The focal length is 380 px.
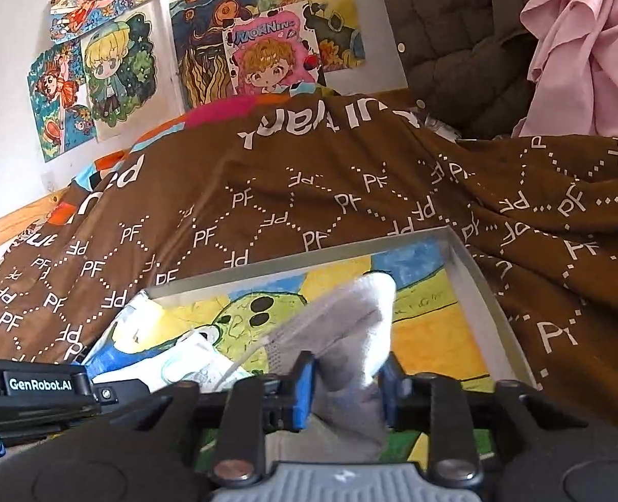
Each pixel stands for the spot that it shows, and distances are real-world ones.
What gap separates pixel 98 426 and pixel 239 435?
0.102 feet

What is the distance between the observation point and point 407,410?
88mm

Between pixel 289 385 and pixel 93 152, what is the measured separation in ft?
4.069

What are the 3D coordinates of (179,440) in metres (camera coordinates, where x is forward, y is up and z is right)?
(0.064, -0.036, -0.026)

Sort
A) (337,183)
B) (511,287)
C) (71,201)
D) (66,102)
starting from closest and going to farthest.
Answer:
(511,287) → (337,183) → (71,201) → (66,102)

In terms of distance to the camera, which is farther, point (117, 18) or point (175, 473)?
point (117, 18)

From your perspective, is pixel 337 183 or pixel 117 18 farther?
pixel 117 18

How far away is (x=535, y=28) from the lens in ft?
1.258

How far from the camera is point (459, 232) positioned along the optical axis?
38.3 centimetres

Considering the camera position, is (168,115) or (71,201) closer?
(71,201)

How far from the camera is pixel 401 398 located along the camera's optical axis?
0.091 metres

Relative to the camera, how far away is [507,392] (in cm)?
7.8

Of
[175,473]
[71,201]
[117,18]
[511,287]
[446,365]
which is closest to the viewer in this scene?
[175,473]

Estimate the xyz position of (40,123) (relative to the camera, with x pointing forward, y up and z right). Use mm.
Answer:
(1014, 446, -941)

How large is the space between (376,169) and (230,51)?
0.730 metres

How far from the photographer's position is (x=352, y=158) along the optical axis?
19.60 inches

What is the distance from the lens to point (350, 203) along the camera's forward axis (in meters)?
0.443

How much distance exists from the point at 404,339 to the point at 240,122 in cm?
50.0

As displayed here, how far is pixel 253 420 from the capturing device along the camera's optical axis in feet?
0.237

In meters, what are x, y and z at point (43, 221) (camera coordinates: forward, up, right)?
(0.755, 0.080, -0.650)

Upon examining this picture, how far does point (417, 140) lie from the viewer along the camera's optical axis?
466 millimetres

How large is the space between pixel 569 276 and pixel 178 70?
1.095 metres

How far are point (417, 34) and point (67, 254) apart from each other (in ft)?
2.451
